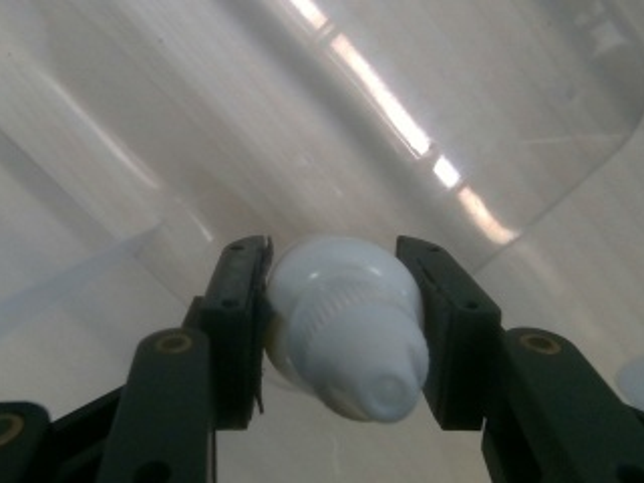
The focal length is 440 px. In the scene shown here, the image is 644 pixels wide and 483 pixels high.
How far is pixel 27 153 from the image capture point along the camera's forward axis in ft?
0.476

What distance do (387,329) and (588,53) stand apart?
0.136 meters

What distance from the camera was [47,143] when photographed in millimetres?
145

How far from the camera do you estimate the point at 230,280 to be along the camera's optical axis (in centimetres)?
8.5

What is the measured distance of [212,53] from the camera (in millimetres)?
142

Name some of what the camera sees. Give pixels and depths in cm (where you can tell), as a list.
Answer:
- white ribbed plastic bottle (345, 327): 7.2 cm
- clear plastic bin (65, 121)

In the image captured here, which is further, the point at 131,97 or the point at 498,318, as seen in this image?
the point at 131,97

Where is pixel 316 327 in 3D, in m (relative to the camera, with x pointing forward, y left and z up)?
(0.074, 0.001, -0.015)

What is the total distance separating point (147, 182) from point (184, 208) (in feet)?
0.051

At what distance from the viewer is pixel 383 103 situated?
0.151 m

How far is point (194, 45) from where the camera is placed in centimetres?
14.1

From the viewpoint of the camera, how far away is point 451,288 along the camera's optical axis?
8.4cm

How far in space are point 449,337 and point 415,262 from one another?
0.024 meters

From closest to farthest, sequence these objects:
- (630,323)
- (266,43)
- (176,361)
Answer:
(176,361) < (266,43) < (630,323)

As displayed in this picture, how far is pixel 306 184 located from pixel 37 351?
12.4cm

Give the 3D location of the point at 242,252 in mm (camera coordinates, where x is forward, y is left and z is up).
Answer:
(101, 19, -3)

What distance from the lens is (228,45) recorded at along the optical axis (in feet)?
0.466

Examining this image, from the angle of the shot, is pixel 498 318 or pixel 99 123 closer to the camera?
pixel 498 318
